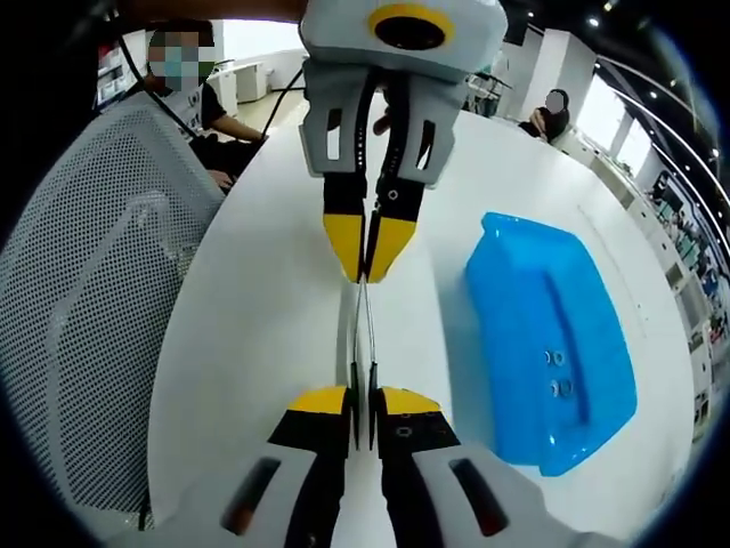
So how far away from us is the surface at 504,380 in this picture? approx. 11.7 centimeters
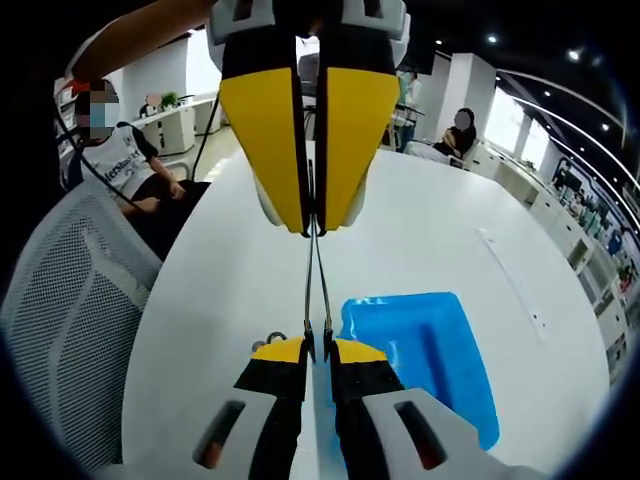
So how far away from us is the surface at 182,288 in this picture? approx. 20.7 centimeters
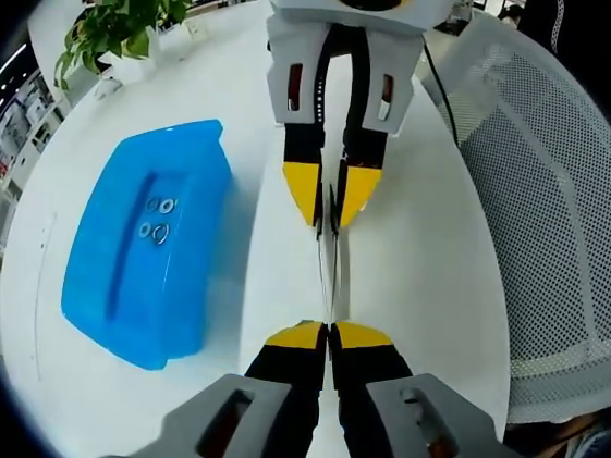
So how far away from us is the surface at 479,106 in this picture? approx. 20.5 centimeters
